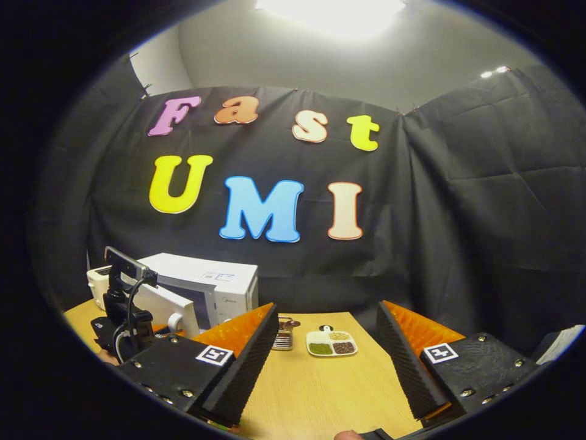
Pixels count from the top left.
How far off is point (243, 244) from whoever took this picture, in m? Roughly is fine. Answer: About 0.82 meters from the camera.
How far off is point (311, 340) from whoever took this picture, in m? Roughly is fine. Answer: About 0.52 meters from the camera.
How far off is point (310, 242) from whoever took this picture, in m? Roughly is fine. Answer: About 0.84 meters from the camera.
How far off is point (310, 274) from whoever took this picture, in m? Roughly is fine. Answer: About 0.82 meters from the camera.
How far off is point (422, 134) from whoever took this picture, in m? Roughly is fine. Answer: About 0.80 meters from the camera.
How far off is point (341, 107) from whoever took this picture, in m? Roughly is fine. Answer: About 0.95 meters from the camera.
